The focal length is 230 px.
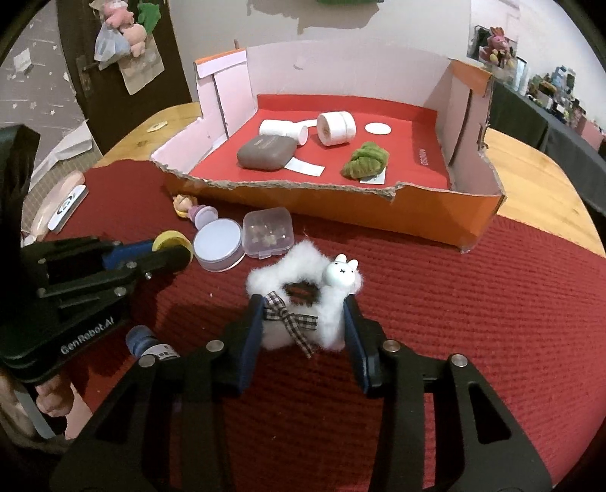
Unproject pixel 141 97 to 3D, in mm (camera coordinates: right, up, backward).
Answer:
(-961, 868, -955)

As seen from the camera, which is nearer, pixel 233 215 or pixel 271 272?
pixel 271 272

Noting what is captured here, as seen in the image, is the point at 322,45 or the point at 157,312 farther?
the point at 322,45

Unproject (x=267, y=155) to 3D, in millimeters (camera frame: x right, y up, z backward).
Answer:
(-29, 76, -195)

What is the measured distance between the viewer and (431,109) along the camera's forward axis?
0.232 meters

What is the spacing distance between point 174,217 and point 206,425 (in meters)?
0.190

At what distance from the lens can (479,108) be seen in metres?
0.128

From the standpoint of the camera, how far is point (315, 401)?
0.323 ft

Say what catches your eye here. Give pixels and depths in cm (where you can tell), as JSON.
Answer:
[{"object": "white fluffy scrunchie", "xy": [303, 291], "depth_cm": 11.9}, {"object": "clear plastic box", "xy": [268, 233]}]

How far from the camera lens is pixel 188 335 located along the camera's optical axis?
125mm

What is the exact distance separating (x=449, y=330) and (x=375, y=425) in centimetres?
6.9

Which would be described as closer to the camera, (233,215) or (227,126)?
(233,215)

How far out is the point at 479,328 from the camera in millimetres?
107

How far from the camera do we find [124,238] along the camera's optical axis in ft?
0.599

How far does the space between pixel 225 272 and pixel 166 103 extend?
1.626 meters

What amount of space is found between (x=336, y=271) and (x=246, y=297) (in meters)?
0.060

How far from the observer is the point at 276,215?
15.8 cm

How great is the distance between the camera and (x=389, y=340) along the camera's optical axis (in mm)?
75
